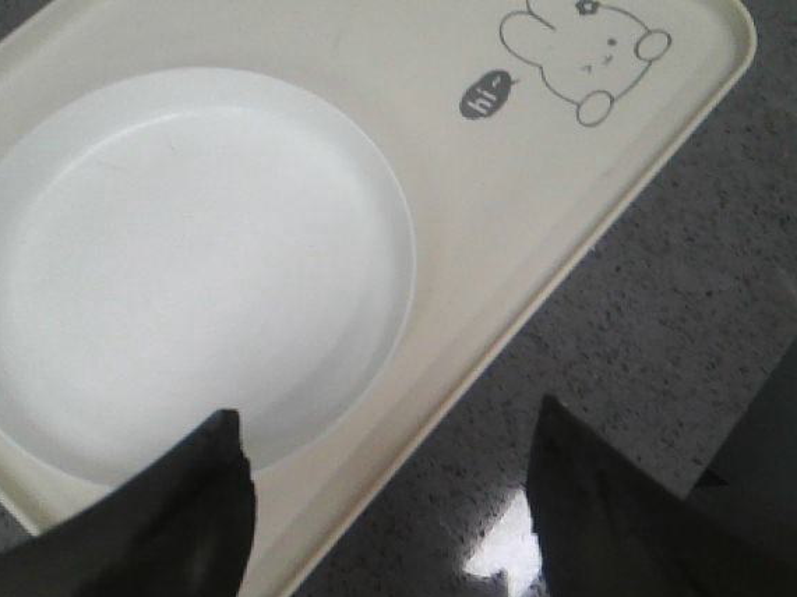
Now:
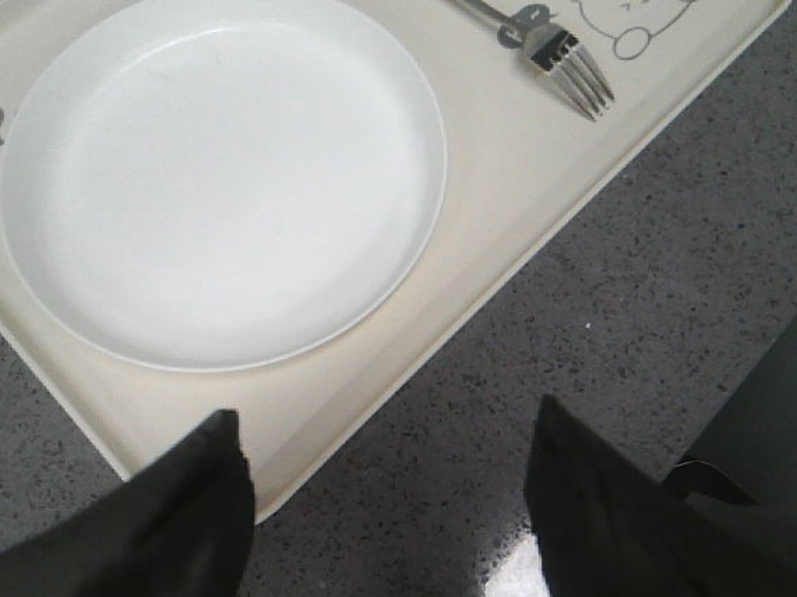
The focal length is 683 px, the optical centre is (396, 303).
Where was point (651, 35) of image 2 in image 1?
[613, 98]
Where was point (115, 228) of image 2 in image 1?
[77, 331]
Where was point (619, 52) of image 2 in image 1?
[582, 118]
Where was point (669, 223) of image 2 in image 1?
[639, 295]
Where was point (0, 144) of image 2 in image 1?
out of view
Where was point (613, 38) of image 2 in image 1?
[576, 104]
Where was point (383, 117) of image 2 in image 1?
[348, 198]
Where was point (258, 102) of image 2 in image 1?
[219, 187]
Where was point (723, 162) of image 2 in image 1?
[690, 228]
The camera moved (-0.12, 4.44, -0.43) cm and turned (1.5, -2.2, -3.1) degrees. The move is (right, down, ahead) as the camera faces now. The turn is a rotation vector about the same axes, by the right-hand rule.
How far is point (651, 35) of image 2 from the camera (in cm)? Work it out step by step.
In image 1: (613, 98)
Lens distortion: small
With the camera's turn undone = (613, 98) rotated by (-1.5, 2.2, 3.1) degrees = (651, 128)
Disparity in y = 128 - 35 = 93 px
Pixels from centre = 128 - 303 = -175 px
Depth = (focal length × move down - pixels from centre × move ahead) / disparity = (683 × 4.44 - (-175) × (-0.43)) / 93 = (3032.52 - 75.25) / 93 = 2957.27 / 93 = 31.8 cm
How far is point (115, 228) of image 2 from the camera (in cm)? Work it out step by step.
In image 1: (77, 331)
Lens distortion: small
With the camera's turn undone = (77, 331) rotated by (-1.5, 2.2, 3.1) degrees = (107, 332)
Disparity in y = 332 - 228 = 104 px
Pixels from centre = 332 - 303 = 29 px
Depth = (focal length × move down - pixels from centre × move ahead) / disparity = (683 × 4.44 - 29 × (-0.43)) / 104 = (3032.52 - (-12.47)) / 104 = 3044.99 / 104 = 29.3 cm
